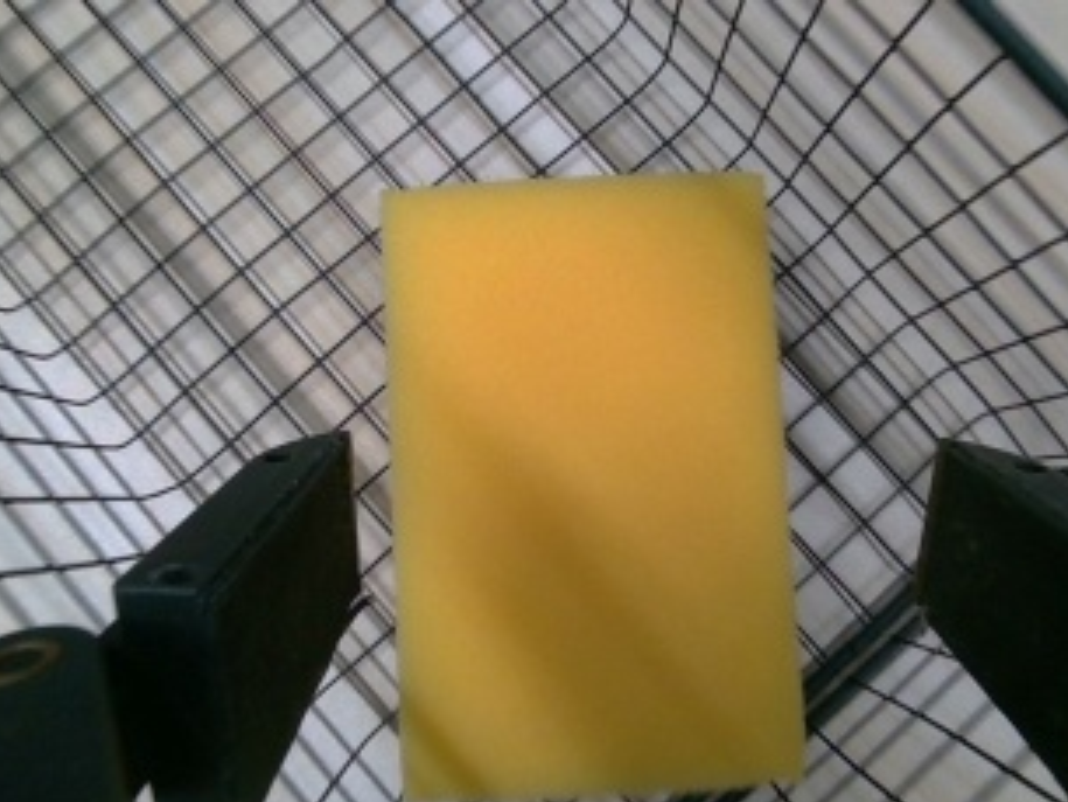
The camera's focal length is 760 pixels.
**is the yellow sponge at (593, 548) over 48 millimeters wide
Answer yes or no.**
Yes

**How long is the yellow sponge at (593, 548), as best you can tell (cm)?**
10.5 centimeters

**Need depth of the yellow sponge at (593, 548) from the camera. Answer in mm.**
130 millimeters

